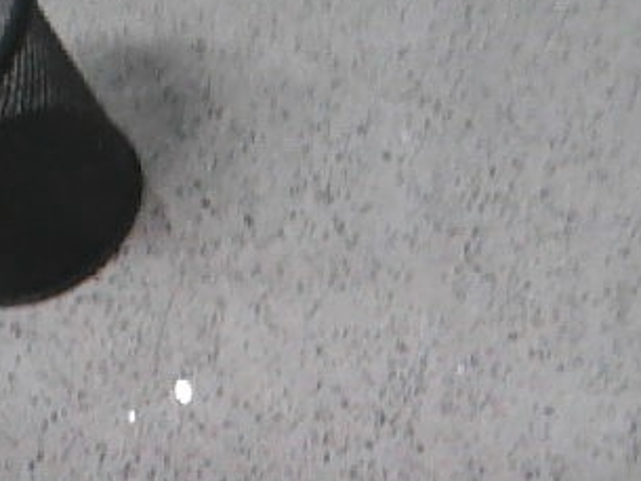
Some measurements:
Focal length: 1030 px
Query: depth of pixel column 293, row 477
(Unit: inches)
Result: 11.4 inches
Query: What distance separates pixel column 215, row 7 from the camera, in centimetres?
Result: 38.8 centimetres
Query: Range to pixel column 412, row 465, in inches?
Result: 11.3 inches
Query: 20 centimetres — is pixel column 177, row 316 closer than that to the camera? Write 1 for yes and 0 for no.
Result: 0
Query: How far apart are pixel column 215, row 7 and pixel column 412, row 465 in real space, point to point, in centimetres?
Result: 19.2 centimetres
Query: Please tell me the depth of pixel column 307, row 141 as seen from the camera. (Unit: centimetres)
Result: 34.9 centimetres
